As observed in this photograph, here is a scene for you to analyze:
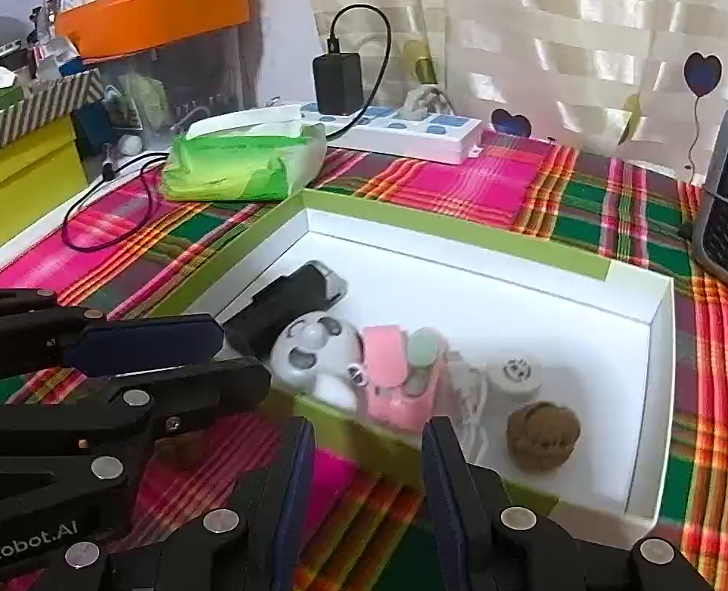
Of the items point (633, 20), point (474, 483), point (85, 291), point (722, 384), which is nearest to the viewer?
point (474, 483)

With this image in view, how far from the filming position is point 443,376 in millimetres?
197

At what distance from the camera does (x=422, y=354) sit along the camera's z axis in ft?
0.677

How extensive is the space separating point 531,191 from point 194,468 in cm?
33.1

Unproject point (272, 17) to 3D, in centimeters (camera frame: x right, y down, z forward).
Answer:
(-12.7, -38.9, 55.9)

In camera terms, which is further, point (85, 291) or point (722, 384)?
point (85, 291)

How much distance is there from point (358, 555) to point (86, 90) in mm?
524

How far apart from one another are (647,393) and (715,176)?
0.565ft

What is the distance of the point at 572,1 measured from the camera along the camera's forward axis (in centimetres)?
35.3

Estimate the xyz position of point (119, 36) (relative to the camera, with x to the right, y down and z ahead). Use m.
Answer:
(-0.284, -0.306, 0.430)

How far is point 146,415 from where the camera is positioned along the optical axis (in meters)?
0.104

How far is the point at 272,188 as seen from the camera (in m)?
0.361

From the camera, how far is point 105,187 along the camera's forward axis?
459 millimetres

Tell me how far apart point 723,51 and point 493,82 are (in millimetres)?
252

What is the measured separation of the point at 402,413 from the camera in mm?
188

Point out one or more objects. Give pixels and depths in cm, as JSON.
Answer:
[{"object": "walnut", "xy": [545, 435], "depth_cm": 16.7}, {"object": "white round toy", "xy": [310, 356], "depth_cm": 21.5}, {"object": "shallow box", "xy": [480, 240], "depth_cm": 26.6}]

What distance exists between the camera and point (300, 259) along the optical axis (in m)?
0.307

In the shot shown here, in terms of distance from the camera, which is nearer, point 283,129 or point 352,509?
point 352,509
